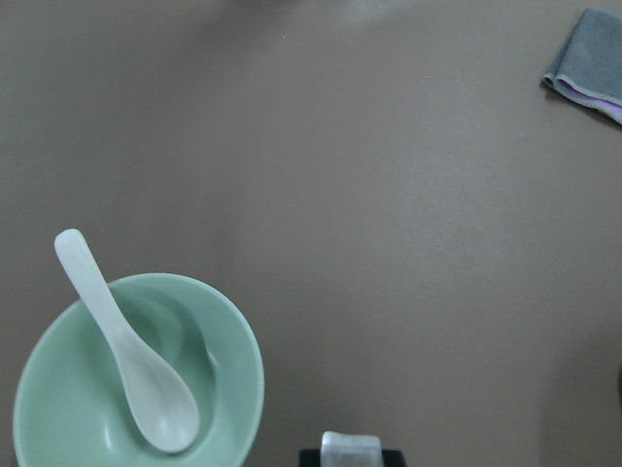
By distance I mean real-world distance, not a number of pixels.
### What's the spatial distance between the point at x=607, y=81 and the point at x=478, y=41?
approx. 12.1 cm

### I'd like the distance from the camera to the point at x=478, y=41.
approx. 43.9 cm

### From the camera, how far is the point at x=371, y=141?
approx. 38.5 cm

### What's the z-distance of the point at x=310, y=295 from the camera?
approx. 32.5 cm

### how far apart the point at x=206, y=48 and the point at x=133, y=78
approx. 7.5 cm

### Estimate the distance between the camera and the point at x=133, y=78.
approx. 41.7 cm

